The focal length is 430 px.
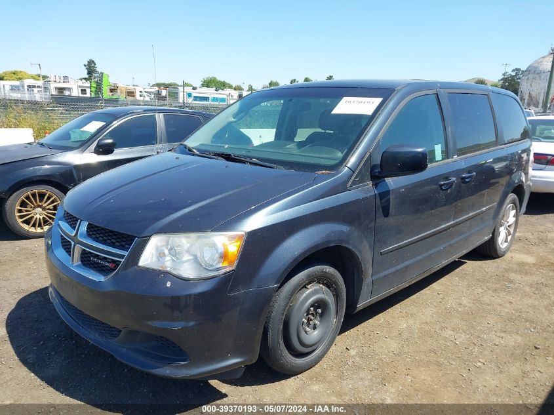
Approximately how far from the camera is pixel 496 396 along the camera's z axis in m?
2.66

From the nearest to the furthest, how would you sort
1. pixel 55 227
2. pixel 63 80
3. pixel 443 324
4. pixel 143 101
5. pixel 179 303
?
pixel 179 303 → pixel 55 227 → pixel 443 324 → pixel 143 101 → pixel 63 80

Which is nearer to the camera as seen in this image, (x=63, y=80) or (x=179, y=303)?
(x=179, y=303)

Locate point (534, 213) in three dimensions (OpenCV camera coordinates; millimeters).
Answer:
(4419, 101, 7363)

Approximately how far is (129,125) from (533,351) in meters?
5.49

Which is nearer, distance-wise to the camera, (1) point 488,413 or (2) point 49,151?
(1) point 488,413

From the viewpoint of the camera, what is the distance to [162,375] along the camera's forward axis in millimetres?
2213

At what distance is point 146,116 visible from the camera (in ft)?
20.8

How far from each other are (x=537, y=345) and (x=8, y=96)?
64.3ft

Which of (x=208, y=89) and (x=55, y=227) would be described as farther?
(x=208, y=89)

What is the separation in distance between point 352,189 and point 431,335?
1.44 meters

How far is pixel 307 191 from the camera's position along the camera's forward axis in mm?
2582

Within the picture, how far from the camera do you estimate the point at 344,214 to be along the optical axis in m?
2.72

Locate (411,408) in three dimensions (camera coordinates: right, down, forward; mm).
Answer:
(797, 1190, 2541)

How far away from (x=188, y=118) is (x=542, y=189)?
19.3 feet

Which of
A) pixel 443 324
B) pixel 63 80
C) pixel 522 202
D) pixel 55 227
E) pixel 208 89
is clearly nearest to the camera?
pixel 55 227

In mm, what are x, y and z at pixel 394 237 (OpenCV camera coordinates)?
(856, 220, 3125)

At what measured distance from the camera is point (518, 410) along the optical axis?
8.38 ft

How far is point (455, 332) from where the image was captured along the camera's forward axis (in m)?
3.42

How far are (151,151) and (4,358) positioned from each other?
3833 millimetres

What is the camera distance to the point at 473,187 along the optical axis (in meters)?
3.93

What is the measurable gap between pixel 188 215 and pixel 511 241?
443cm

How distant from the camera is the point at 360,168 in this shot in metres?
2.87
